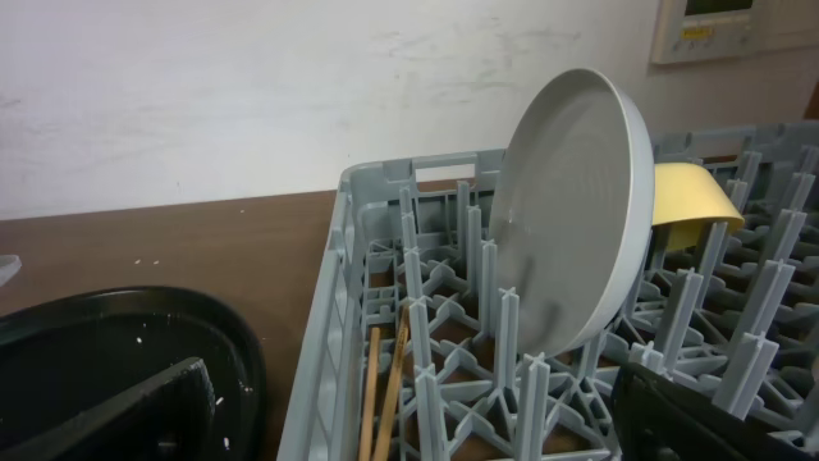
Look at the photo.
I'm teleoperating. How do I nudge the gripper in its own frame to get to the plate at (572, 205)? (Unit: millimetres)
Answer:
110 to the right, 29 down, 187 forward
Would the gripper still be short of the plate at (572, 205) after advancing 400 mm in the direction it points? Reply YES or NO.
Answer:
NO
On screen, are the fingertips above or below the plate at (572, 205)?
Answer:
below
